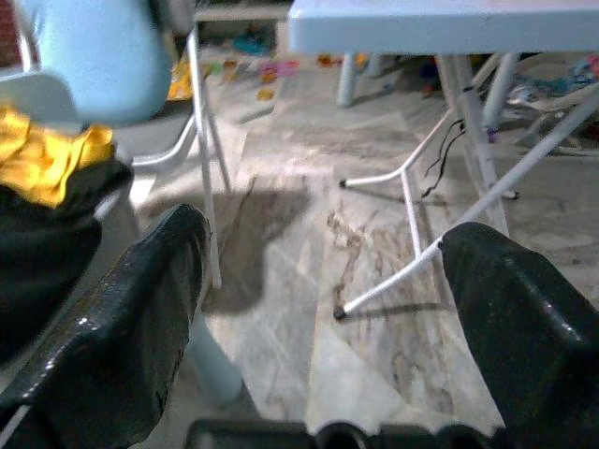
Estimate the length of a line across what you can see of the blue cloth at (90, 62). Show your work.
Actual size ≈ 31.0 cm
Endpoints: (40, 62), (170, 62)
Apparent size = 170 − 40 = 130 px
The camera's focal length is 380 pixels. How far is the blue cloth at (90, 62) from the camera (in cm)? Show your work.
Depth = focal length × actual size / apparent size = 380 × 31.0 / 130 = 90.6 cm
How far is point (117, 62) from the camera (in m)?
0.902
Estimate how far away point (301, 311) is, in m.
1.029
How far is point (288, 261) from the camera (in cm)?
116.3
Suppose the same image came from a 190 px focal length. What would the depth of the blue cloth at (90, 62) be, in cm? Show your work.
Depth = focal length × actual size / apparent size = 190 × 31.0 / 130 = 45.3 cm
